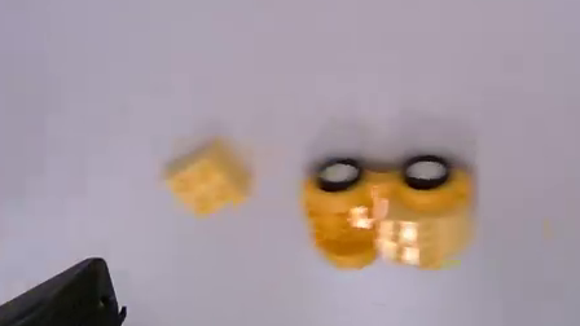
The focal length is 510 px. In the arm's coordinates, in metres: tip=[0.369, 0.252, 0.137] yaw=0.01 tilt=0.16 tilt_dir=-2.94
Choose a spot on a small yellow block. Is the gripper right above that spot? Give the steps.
Small yellow block: at (209, 177)
Going straight down, the gripper lands at: (416, 9)
Gap right in the picture ≈ -0.112 m
Gap up in the picture ≈ -0.095 m
Picture right, in the arm's axes = (cos(yaw), sin(yaw)) = (cos(0.01), sin(0.01)) = (1.000, 0.010)
Picture up, in the arm's axes = (-sin(yaw), cos(yaw)) = (-0.010, 1.000)
Move = gap right · picture right + gap up · picture up = -0.112 · (1.000, 0.010) + (-0.095) · (-0.010, 1.000) = (-0.111, -0.096) m
New position = tip + move = (0.369, 0.252) + (-0.111, -0.096) = (0.258, 0.156) m
Length of the move = √((-0.111)² + (-0.096)²) = 0.147 m
Lined up (within 0.02 m)? 0.147 ≥ 0.02, so no
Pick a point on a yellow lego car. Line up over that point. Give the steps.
Yellow lego car: at (404, 214)
Going straight down, the gripper lands at: (416, 9)
Gap right in the picture ≈ -0.001 m
Gap up in the picture ≈ -0.100 m
Picture right, in the arm's axes = (cos(yaw), sin(yaw)) = (cos(0.01), sin(0.01)) = (1.000, 0.010)
Picture up, in the arm's axes = (-sin(yaw), cos(yaw)) = (-0.010, 1.000)
Move = gap right · picture right + gap up · picture up = -0.001 · (1.000, 0.010) + (-0.100) · (-0.010, 1.000) = (0.000, -0.100) m
New position = tip + move = (0.369, 0.252) + (0.000, -0.100) = (0.369, 0.152) m
Length of the move = √(0.000² + (-0.100)²) = 0.100 m
Lined up to begin with (within 0.02 m)? 0.100 ≥ 0.02, so no
